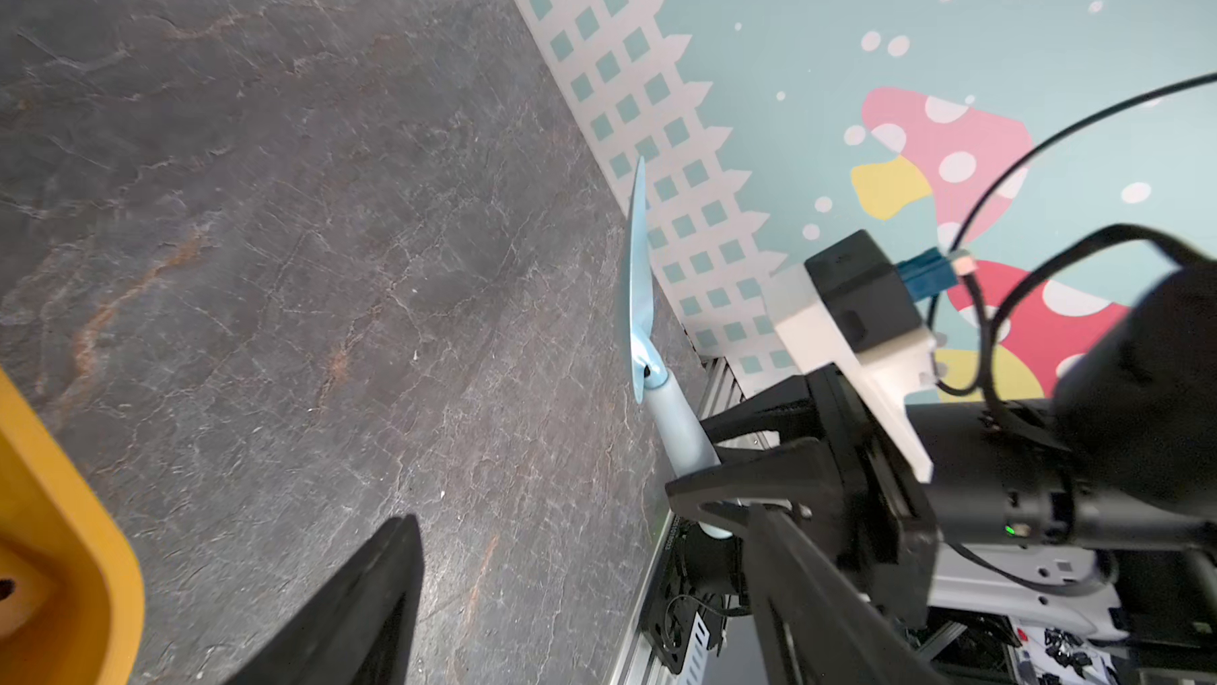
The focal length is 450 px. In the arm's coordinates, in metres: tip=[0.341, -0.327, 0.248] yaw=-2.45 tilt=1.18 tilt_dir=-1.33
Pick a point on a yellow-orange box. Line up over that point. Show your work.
Yellow-orange box: pixel (64, 493)
Going straight down, the gripper lands at: (248, 555)
Offset right in the image ~ -0.078 m
Offset up in the image ~ 0.016 m
Image right, in the arm's axes = (cos(yaw), sin(yaw)) = (cos(-2.45), sin(-2.45)) = (-0.770, -0.638)
Image up, in the arm's axes = (-sin(yaw), cos(yaw)) = (0.638, -0.770)
Move = offset right * image right + offset up * image up = -0.078 * (-0.770, -0.638) + 0.016 * (0.638, -0.770) = (0.070, 0.037) m
Goal = tip + move = (0.341, -0.327) + (0.070, 0.037) = (0.411, -0.290) m
Length of the move = sqrt(0.070**2 + 0.037**2) = 0.079 m
Lined up already (within 0.02 m)? 0.079 >= 0.02, so no
